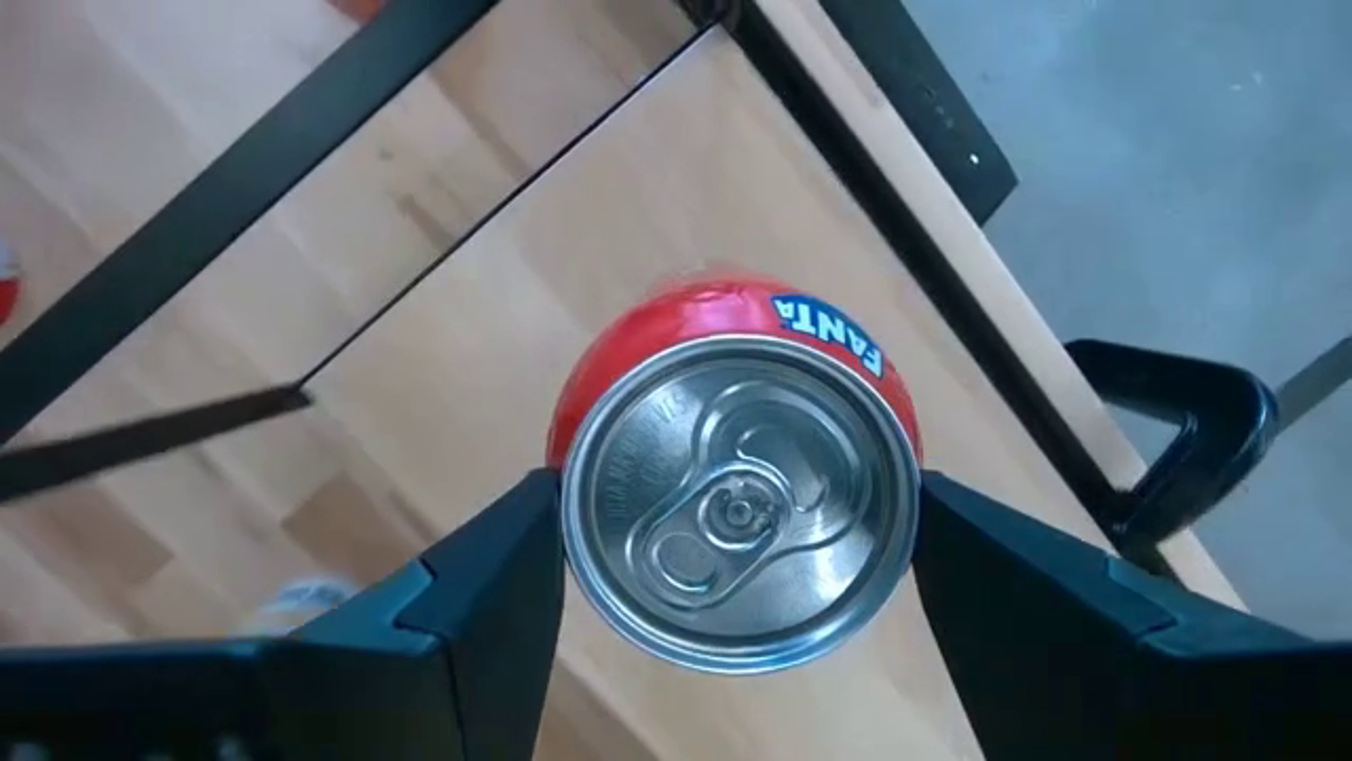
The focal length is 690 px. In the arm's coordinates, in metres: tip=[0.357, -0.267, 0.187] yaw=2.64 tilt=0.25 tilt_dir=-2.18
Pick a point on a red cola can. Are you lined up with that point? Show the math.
Red cola can: pixel (734, 432)
Going straight down, the gripper lands at: (755, 498)
Error right in the image ≈ -0.005 m
Error up in the image ≈ 0.013 m
Image right, in the arm's axes = (cos(yaw), sin(yaw)) = (cos(2.64), sin(2.64)) = (-0.877, 0.481)
Image up, in the arm's axes = (-sin(yaw), cos(yaw)) = (-0.481, -0.877)
Move = error right · image right + error up · image up = -0.005 · (-0.877, 0.481) + 0.013 · (-0.481, -0.877) = (-0.002, -0.014) m
Target = tip + move = (0.357, -0.267) + (-0.002, -0.014) = (0.355, -0.281) m
Distance to move = √((-0.002)² + (-0.014)²) = 0.014 m
Lined up (within 0.02 m)? 0.014 < 0.02, so yes
